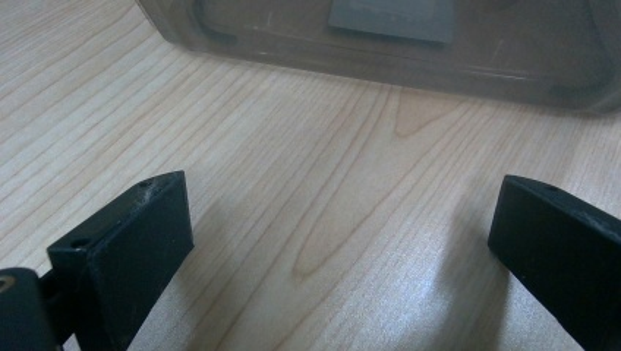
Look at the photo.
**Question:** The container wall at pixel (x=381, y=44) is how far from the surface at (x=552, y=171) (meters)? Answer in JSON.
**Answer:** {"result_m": 0.079}

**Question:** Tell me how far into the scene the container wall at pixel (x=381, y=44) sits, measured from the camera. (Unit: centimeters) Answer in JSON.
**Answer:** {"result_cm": 13.2}

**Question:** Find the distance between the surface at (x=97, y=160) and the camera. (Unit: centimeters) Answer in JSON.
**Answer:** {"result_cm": 10.8}

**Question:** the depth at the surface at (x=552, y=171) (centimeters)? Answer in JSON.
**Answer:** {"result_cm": 10.7}

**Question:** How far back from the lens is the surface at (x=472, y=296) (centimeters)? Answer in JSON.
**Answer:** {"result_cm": 9.0}

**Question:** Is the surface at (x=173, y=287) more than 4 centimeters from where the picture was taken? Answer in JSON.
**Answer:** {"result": true}

